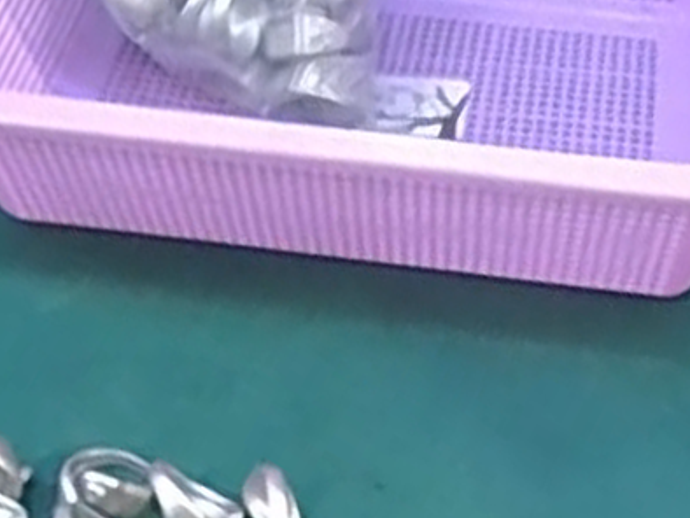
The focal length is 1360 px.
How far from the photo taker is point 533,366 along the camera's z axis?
390 millimetres

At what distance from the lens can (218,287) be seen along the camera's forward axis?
0.41m

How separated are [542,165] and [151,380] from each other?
0.13 metres

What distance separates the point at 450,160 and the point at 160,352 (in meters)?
0.11

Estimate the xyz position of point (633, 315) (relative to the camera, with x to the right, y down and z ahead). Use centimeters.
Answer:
(8.5, 1.7, 40.1)

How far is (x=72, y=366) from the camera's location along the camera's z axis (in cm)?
39.1

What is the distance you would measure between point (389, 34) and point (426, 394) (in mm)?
157

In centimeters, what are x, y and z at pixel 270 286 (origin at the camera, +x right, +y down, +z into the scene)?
(-2.2, 0.8, 41.3)

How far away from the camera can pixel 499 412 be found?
1.240 feet

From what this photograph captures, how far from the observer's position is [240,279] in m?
0.41

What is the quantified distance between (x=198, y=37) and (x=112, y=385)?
0.381 feet

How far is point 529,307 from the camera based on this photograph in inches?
15.97

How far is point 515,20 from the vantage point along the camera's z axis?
0.50 metres

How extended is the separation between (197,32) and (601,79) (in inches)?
5.60

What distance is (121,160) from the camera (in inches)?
15.76

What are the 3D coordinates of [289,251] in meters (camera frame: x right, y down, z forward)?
(-0.017, -0.002, 0.420)

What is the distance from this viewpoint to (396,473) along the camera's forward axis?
363mm

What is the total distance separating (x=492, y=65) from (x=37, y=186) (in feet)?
0.55

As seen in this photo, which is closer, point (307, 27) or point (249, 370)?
point (249, 370)
